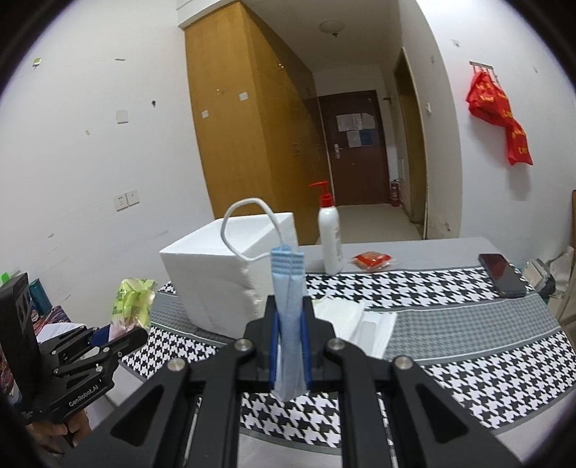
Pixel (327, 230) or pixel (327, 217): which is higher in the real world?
Pixel (327, 217).
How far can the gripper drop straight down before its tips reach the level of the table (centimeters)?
17.3 cm.
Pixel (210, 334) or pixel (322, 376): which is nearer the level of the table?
Pixel (210, 334).
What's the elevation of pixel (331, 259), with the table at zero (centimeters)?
3.8 cm.
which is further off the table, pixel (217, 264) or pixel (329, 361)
Pixel (329, 361).
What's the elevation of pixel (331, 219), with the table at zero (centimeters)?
12.4 cm.
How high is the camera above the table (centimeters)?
25.4 cm.
